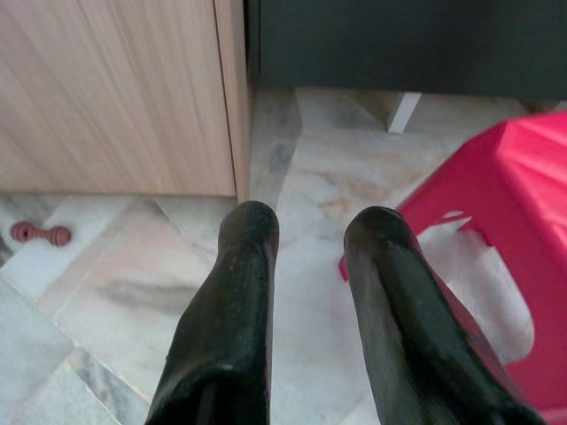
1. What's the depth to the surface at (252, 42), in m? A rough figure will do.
0.58 m
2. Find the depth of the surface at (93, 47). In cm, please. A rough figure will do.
40 cm
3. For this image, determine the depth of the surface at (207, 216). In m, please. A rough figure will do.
0.78 m
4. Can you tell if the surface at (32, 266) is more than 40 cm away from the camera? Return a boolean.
true
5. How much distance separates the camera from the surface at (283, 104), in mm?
952 mm
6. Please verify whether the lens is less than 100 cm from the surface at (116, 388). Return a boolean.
true
